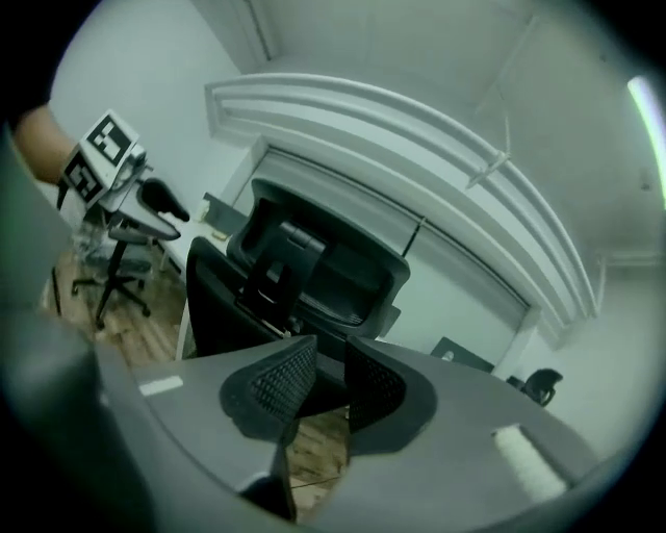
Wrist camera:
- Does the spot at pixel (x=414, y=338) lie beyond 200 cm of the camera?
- no
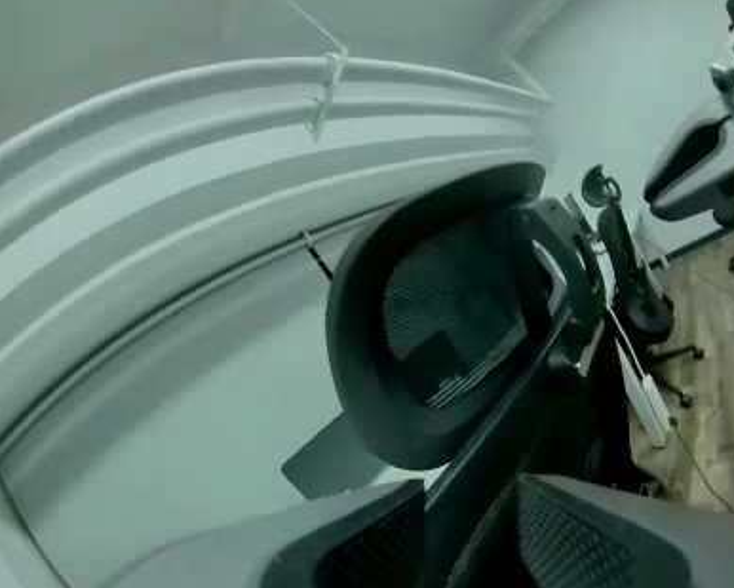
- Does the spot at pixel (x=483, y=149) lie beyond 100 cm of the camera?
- yes
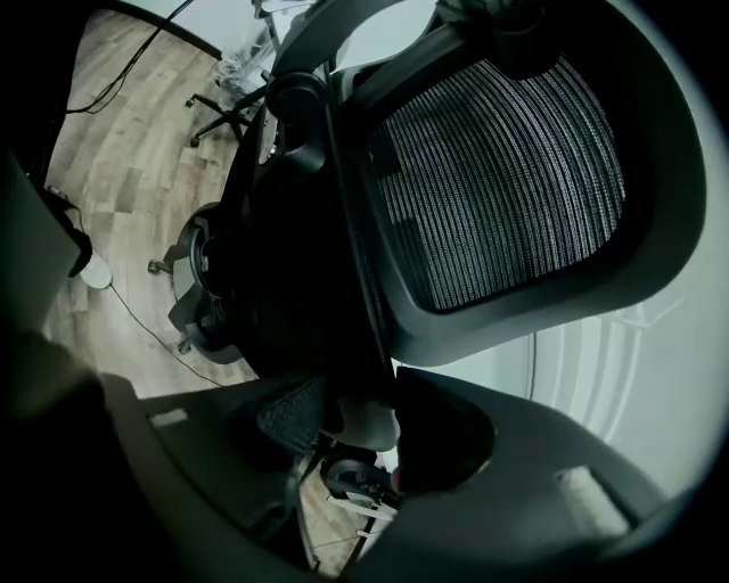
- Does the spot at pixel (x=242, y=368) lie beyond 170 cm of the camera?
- no
